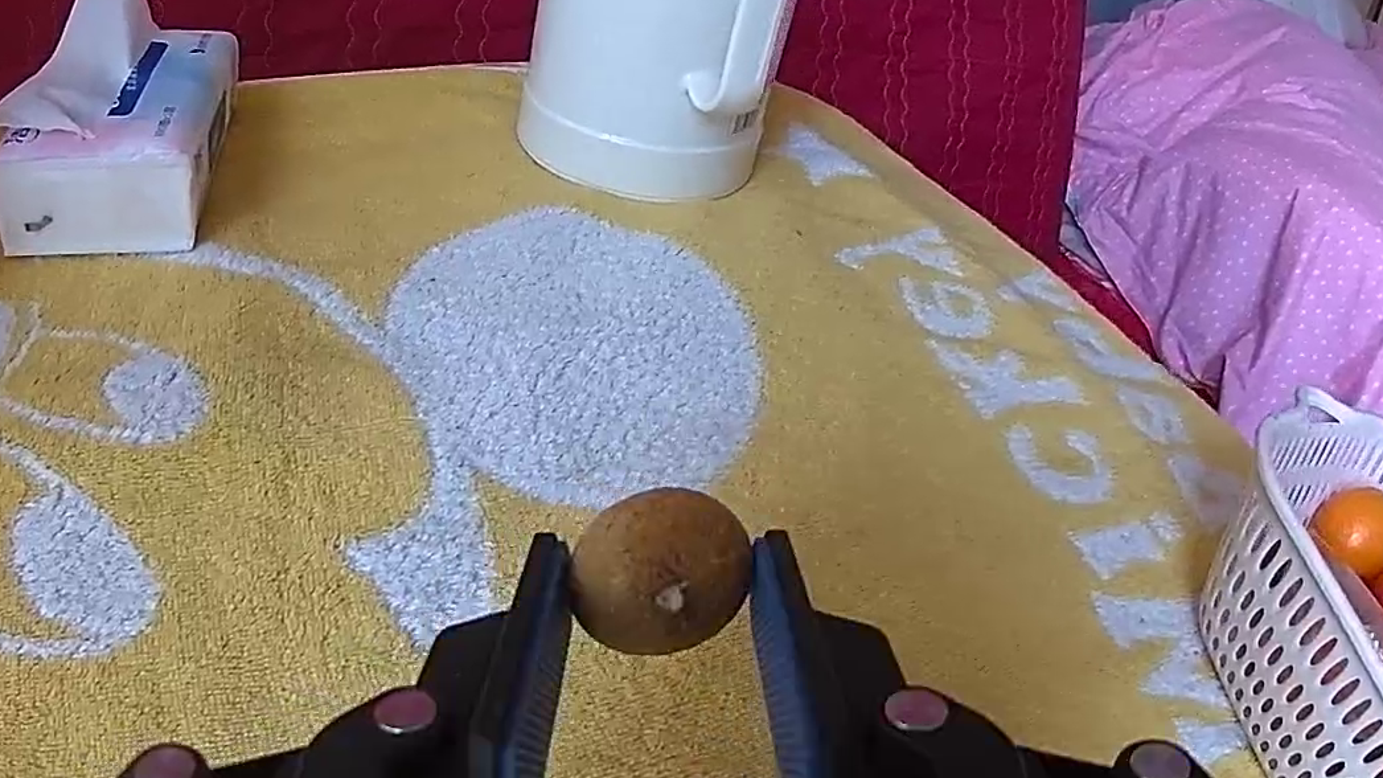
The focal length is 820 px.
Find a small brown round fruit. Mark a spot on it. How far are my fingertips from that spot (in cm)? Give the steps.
Where the fingertips would meet: pixel (657, 561), depth: about 13.1 cm
Small brown round fruit: pixel (664, 559), depth: about 11.2 cm
Forward = object depth - fingertip depth = 11.2 - 13.1 = -1.9 cm
Right of the fingertips: about 0.1 cm
Down from the fingertips: about -0.5 cm
Distance = sqrt(forward^2 + right^2 + down^2) = sqrt((-1.9)^2 + 0.1^2 + (-0.5)^2) = 2.0 cm
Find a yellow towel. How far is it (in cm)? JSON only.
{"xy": [40, 523], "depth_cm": 17.5}
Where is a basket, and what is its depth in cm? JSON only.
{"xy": [1280, 623], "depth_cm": 17.2}
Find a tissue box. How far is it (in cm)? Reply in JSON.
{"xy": [127, 181], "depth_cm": 25.6}
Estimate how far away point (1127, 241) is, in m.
1.129
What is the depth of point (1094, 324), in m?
0.388
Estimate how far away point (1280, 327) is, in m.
0.857
